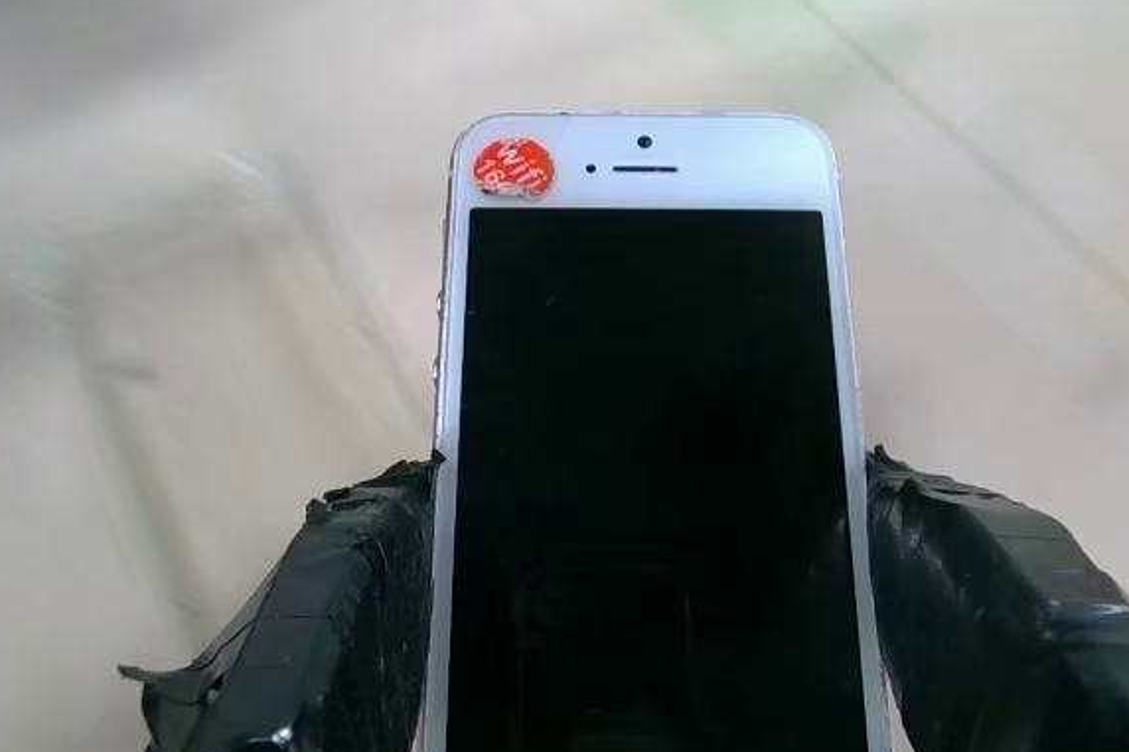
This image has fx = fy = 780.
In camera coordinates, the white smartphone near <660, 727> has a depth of nine centimetres.
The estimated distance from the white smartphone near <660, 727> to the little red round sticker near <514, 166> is eight centimetres.
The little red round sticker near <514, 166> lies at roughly twelve centimetres from the camera.
